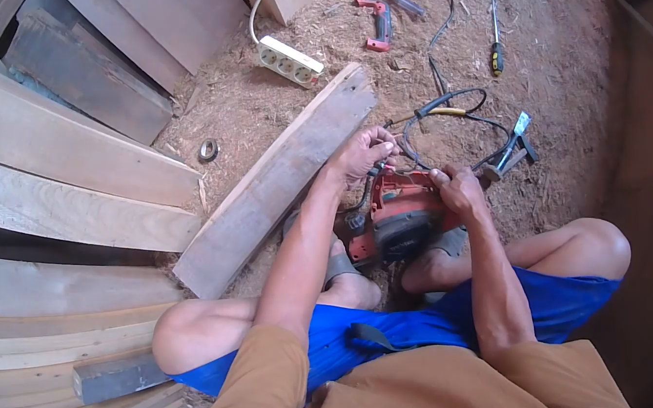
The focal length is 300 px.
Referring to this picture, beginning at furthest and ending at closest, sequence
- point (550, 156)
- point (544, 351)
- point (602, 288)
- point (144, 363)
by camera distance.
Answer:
point (550, 156) → point (144, 363) → point (602, 288) → point (544, 351)

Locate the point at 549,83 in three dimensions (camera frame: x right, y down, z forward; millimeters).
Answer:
(642, -348, 647)

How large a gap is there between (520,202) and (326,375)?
2.049 ft

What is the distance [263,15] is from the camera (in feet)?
2.076

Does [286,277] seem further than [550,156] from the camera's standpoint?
No

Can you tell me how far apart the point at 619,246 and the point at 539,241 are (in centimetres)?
14.2

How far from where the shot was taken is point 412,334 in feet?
1.357

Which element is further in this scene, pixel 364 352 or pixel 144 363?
pixel 144 363

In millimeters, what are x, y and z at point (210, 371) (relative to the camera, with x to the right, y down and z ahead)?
(-160, 222, 336)

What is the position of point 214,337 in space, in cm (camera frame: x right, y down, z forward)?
(-15.7, 18.2, 36.2)

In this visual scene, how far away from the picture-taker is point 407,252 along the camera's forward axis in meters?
0.552

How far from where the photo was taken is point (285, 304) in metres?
0.383

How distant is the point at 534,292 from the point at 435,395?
0.723 feet

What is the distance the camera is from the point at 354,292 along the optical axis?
57.4 centimetres

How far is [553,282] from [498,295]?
0.291 ft

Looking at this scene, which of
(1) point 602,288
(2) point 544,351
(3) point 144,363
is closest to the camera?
(2) point 544,351

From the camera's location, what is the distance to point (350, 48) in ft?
2.084

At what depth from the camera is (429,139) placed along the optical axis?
25.80 inches

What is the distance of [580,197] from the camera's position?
2.080 feet

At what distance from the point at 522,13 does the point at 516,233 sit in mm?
709

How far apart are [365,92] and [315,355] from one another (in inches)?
19.13

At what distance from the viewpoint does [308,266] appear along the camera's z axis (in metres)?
0.420

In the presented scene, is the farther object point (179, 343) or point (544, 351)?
point (179, 343)
